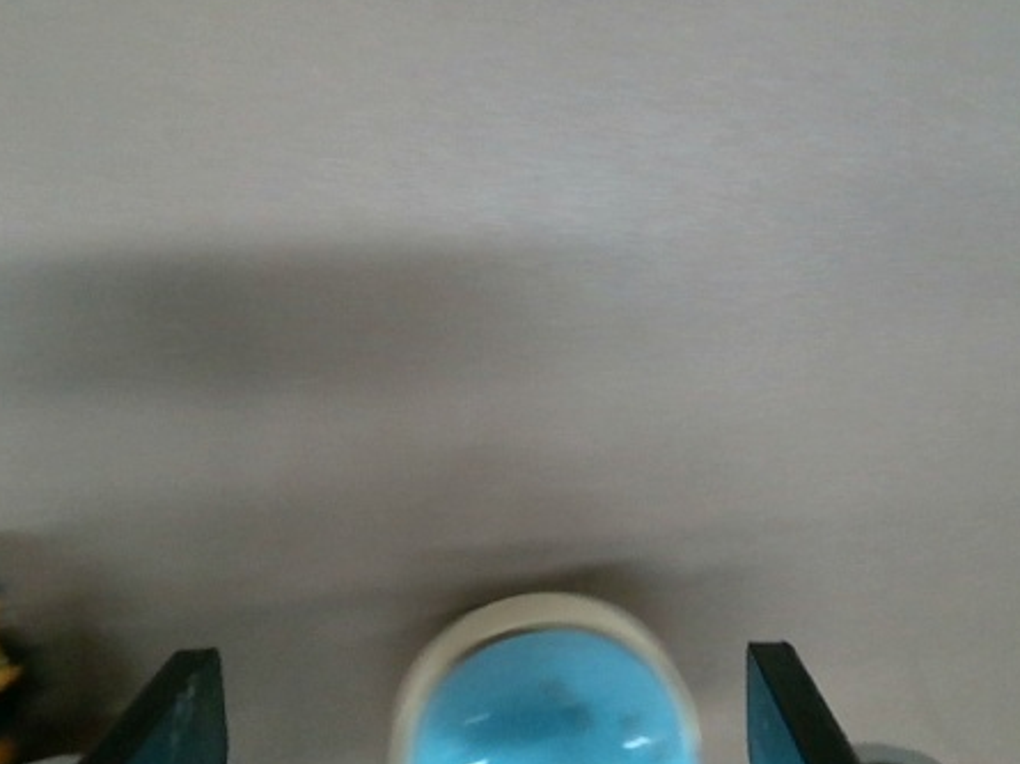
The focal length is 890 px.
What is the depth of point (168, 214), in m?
0.178
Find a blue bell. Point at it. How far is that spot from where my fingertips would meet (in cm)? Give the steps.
Where the fingertips would meet: pixel (485, 661), depth ≈ 16.4 cm
Blue bell: pixel (546, 762), depth ≈ 16.2 cm
Ahead = object depth - fingertip depth = 16.2 - 16.4 = -0.2 cm
Right of the fingertips ≈ 1.1 cm
Down from the fingertips ≈ 1.8 cm
Straight-line distance = √(ahead² + right² + down²) = √((-0.2)² + 1.1² + 1.8²) = 2.1 cm
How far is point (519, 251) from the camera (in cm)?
18.7
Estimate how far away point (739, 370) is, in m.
0.195
